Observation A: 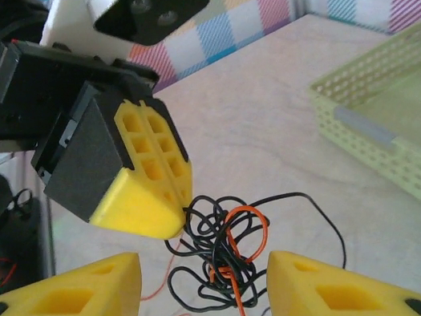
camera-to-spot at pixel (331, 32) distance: 678 millimetres
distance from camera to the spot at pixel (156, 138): 151 millimetres
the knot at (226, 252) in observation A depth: 143 millimetres
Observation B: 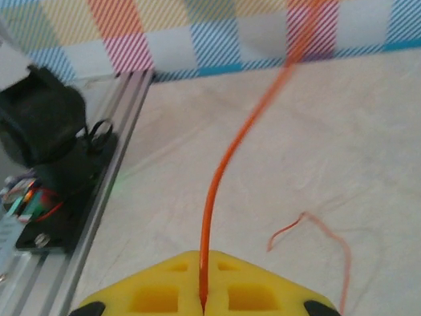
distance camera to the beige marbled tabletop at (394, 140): 374 millimetres
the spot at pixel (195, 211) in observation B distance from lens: 344 millimetres
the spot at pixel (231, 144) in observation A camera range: 513 millimetres
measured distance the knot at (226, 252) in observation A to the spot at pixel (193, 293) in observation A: 236 millimetres
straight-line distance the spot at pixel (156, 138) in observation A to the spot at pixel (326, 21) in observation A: 715 millimetres
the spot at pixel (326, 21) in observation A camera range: 726 millimetres
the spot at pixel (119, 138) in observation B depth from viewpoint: 466 millimetres
